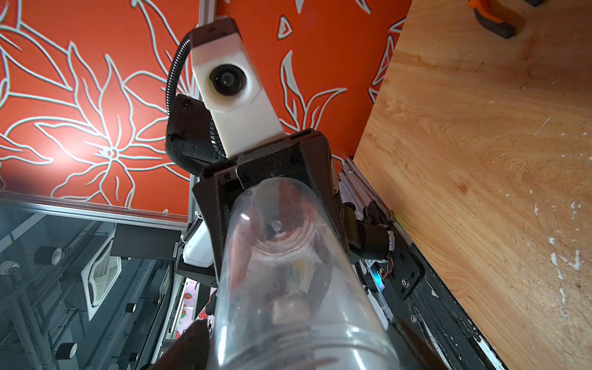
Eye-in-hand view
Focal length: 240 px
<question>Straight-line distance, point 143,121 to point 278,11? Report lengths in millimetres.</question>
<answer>They're about 408 millimeters apart.</answer>
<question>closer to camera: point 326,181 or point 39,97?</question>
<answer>It looks like point 326,181 is nearer.</answer>
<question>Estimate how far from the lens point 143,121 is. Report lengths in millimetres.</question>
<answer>It's about 618 millimeters away.</answer>
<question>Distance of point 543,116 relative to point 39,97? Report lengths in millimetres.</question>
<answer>Around 912 millimeters, point to point.</answer>
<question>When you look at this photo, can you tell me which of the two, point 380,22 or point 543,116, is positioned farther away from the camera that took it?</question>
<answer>It's point 380,22.</answer>
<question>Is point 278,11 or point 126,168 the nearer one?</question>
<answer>Pretty sure it's point 278,11.</answer>
